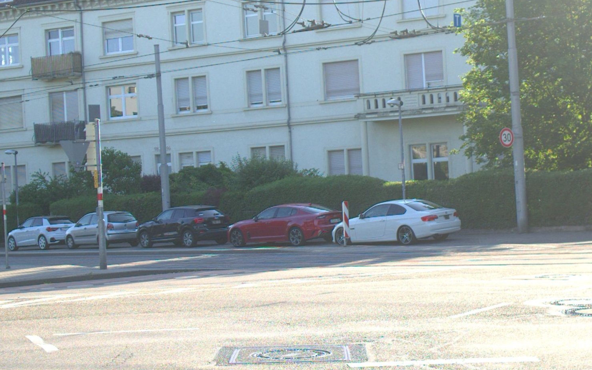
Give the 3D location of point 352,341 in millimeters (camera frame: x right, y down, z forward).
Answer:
(522, 1434, 12658)

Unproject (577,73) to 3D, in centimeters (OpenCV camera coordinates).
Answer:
(911, -359, 4476)

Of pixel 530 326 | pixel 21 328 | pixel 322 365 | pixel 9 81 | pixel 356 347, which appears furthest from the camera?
pixel 9 81

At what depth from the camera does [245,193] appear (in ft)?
177

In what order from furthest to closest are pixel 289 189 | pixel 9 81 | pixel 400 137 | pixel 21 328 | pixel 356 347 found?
1. pixel 9 81
2. pixel 400 137
3. pixel 289 189
4. pixel 21 328
5. pixel 356 347

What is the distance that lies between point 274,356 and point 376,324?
8.34ft

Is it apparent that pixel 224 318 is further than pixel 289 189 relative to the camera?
No

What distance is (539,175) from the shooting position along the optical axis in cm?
4317

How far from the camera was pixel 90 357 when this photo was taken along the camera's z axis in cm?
1211

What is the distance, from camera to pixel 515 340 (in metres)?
12.6

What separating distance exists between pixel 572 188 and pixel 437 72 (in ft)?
81.6

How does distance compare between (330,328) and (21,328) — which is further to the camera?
(21,328)

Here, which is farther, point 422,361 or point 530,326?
point 530,326

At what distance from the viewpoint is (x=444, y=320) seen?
14.4 m

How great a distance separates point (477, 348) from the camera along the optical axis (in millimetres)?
12217

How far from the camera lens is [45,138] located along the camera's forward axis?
7736 cm

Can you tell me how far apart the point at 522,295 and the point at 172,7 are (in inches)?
2277

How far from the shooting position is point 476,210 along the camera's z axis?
147 feet

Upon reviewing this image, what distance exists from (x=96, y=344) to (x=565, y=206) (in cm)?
3071

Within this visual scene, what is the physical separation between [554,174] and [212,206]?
14087 mm

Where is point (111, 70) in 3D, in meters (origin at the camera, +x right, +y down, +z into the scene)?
(-10.09, -6.23, 74.98)

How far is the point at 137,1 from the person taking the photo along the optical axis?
74167 mm

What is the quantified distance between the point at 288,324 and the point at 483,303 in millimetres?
2773
